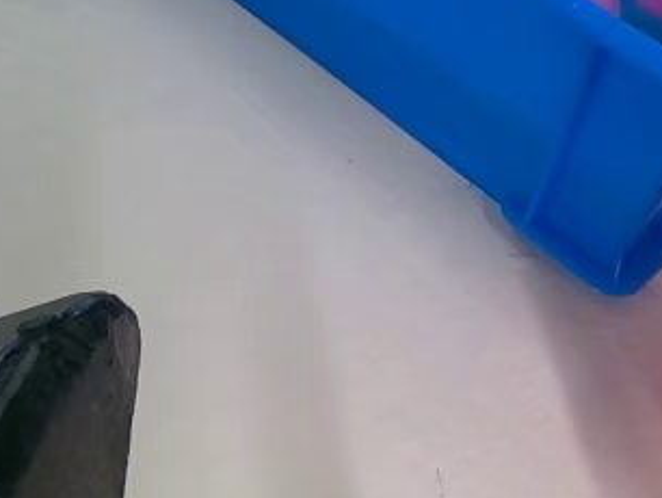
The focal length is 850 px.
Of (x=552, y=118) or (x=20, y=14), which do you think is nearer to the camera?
(x=552, y=118)

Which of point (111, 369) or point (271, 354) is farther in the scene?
point (271, 354)

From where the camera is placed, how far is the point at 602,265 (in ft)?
0.802

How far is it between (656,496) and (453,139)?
121mm

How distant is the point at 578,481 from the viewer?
21.9cm

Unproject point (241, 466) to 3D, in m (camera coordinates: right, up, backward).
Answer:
(-0.023, -0.057, -0.221)

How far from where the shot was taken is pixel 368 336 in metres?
0.242

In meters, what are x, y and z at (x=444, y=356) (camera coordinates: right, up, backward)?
(0.032, -0.030, -0.239)

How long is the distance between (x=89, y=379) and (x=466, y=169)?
0.208 metres

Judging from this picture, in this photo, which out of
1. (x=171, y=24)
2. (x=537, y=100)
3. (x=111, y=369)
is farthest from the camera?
(x=171, y=24)

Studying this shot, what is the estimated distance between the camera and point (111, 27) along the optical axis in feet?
1.026

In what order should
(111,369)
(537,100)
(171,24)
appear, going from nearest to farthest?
1. (111,369)
2. (537,100)
3. (171,24)

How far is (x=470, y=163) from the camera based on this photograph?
0.269 meters

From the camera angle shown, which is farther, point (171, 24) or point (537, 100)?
point (171, 24)

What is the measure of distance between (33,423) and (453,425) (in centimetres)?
17.5

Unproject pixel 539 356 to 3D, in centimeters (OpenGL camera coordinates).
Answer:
(5.9, -3.0, -23.9)

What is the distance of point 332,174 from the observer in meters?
0.274

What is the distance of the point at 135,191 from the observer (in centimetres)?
27.0

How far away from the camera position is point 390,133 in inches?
11.15

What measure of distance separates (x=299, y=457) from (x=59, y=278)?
0.294 ft

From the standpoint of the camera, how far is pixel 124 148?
280mm

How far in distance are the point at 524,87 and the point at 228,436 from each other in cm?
12.3
